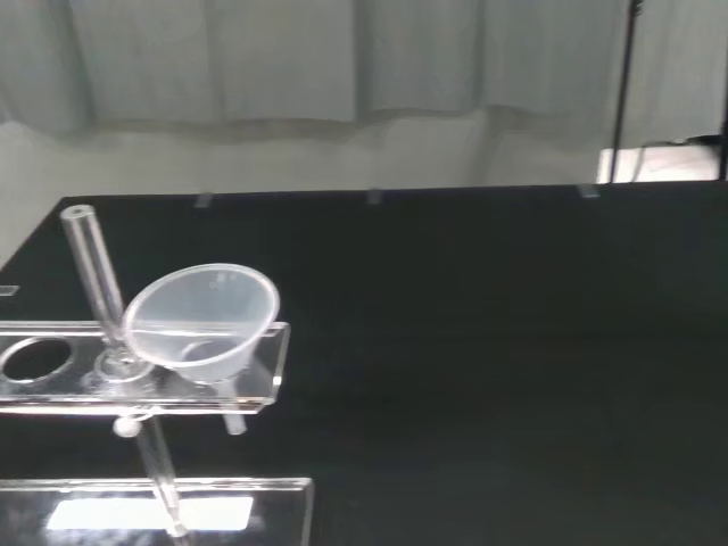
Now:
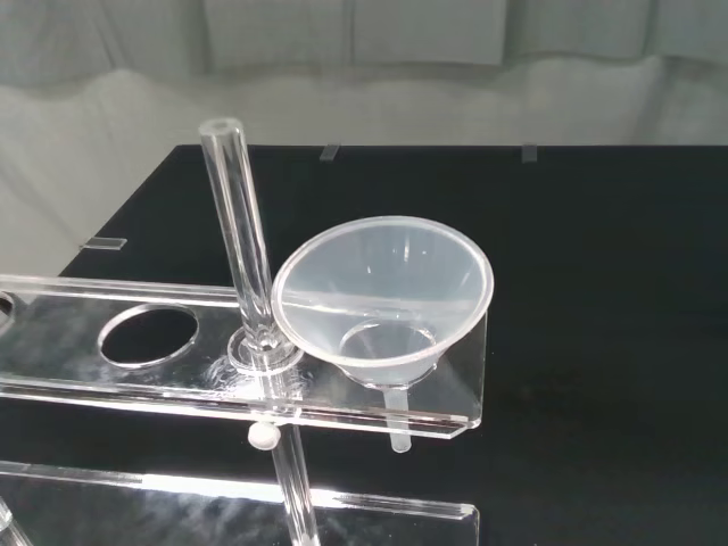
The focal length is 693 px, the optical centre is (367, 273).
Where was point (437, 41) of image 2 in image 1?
[299, 100]
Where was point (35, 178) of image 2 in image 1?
out of view
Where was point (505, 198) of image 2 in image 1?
[353, 235]
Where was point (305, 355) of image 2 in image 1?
[155, 365]
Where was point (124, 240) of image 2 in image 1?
[16, 287]
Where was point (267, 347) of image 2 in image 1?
[126, 362]
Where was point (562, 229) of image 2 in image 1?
[396, 259]
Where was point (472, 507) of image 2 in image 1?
[309, 480]
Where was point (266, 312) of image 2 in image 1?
[124, 337]
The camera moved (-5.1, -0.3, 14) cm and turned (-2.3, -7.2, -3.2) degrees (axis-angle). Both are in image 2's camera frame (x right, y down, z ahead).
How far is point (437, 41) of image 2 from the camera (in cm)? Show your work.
Match in image 1: (299, 100)
Lens distortion: small
With the camera's turn undone = (299, 100) rotated by (2.3, 7.2, 3.2) degrees = (397, 70)
Parallax in x = 397 - 437 = -40 px
Pixels from centre = 397 - 367 = 30 px
Depth = (focal length * move right - pixels from centre * move ahead) / parallax = (693 * (-5.1) - 30 * 14) / (-40) = (-3534.3 - 420) / (-40) = -3954.3 / (-40) = 98.9 cm
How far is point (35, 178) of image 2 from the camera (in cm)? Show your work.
Match in image 1: out of view, so can't triangulate
Depth by eye ≈ 112.8 cm
